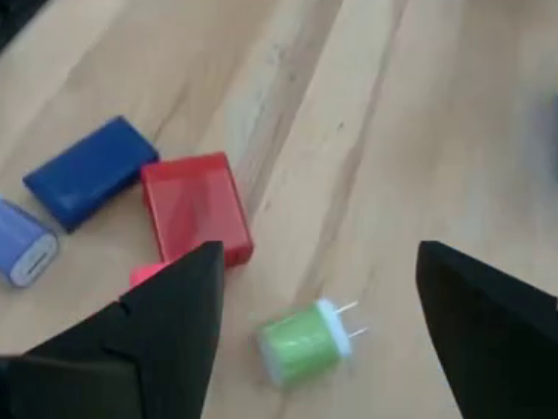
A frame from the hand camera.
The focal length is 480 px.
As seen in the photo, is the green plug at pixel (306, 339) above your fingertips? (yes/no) no
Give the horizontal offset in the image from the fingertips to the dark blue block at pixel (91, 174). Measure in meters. left by 0.102 m
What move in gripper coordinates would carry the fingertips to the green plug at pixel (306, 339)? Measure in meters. right by 0.003 m, down by 0.081 m, forward by 0.072 m
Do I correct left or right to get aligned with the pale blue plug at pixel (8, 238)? left
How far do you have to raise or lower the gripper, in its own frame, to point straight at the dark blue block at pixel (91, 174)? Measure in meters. down by 0.027 m
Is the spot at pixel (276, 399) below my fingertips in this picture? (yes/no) yes
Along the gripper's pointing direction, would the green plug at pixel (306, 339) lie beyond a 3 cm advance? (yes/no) yes
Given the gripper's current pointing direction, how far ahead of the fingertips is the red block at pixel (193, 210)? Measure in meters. 0.113 m
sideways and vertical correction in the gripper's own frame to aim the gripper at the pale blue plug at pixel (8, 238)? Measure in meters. left by 0.127 m, down by 0.042 m
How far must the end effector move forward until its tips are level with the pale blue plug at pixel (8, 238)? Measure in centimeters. 9.0 cm
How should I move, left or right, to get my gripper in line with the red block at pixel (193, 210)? left
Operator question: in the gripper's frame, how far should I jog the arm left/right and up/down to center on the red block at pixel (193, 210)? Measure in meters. left by 0.049 m, down by 0.039 m
